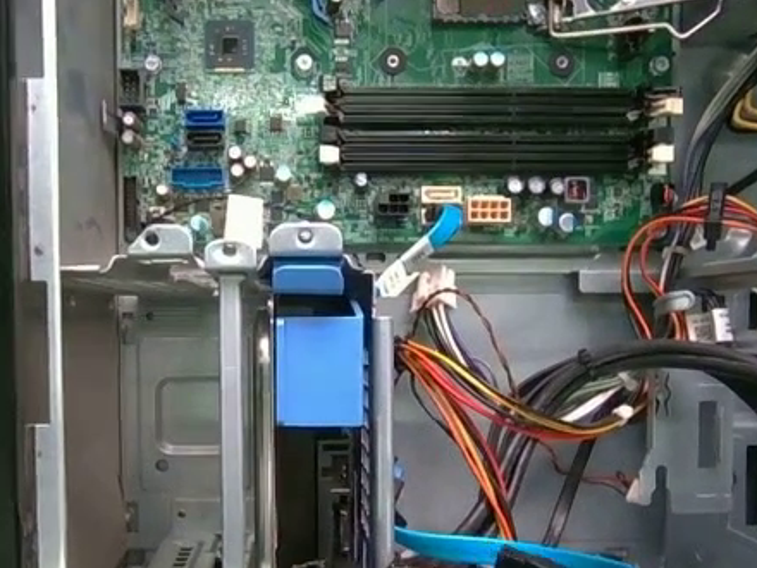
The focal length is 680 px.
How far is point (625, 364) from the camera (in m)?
0.256
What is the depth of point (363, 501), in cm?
17.2
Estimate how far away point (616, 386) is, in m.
0.295
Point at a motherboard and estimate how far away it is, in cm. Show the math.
Pixel: (363, 78)
Opposite edges: (119, 86), (668, 86)
Apparent size = 668 - 119 = 549 px
Physical size ~ 24.1 cm
Depth = focal length * physical size / apparent size = 680 * 24.1 / 549 = 29.9 cm
